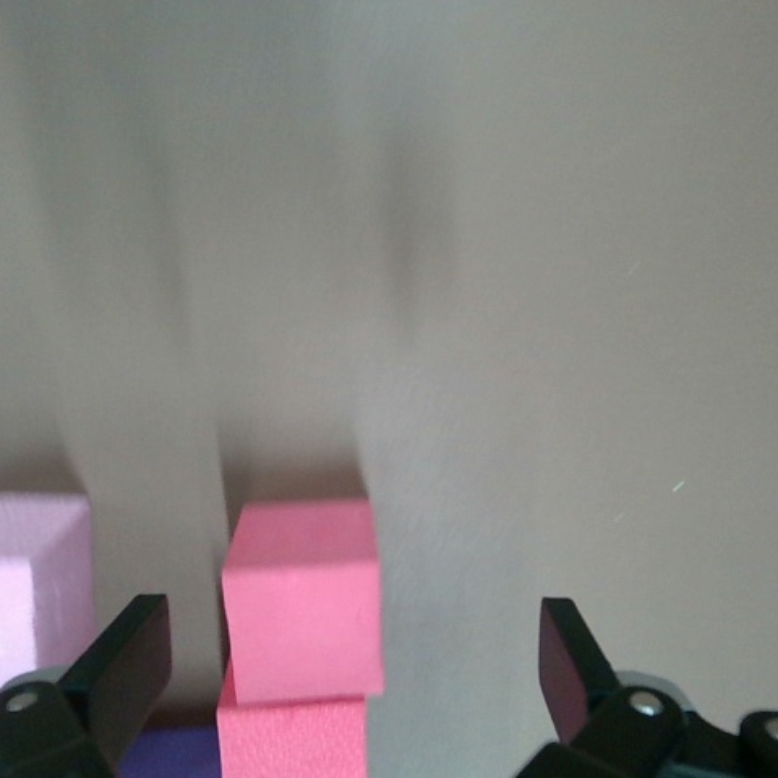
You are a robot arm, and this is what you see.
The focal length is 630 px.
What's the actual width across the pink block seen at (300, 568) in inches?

2.2 in

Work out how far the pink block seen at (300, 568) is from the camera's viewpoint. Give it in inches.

8.9 in

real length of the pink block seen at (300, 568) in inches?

3.3 in

